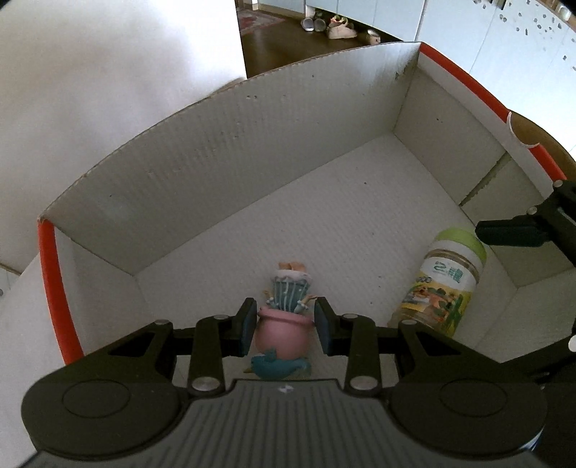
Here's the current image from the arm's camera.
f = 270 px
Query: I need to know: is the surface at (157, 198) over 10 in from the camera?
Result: Nope.
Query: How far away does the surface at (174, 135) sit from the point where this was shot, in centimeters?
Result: 11.9 cm.
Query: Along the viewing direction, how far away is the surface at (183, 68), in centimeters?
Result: 77.0 cm.
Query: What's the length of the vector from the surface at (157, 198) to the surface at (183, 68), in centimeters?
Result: 90.3 cm.
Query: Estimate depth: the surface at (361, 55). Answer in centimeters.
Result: 13.8 cm.
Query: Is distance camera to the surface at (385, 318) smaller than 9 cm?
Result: Nope.
